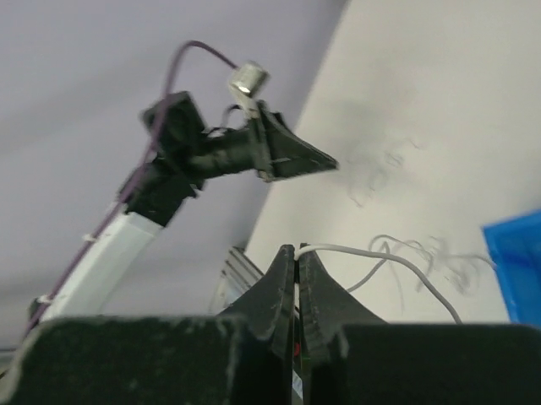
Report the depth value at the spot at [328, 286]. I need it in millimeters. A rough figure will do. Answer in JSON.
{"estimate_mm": 95}
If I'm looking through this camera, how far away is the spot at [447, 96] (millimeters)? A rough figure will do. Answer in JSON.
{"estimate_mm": 569}
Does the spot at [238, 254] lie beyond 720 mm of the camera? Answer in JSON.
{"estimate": true}
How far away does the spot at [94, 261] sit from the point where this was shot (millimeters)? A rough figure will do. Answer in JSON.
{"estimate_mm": 461}
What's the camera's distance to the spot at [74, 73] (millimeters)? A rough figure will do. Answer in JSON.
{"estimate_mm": 673}
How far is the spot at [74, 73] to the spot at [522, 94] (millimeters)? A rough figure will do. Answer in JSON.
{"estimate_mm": 730}
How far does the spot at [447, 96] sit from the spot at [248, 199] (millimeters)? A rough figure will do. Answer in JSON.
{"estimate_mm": 542}
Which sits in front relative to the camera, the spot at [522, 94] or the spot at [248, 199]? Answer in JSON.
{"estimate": "spot at [522, 94]"}
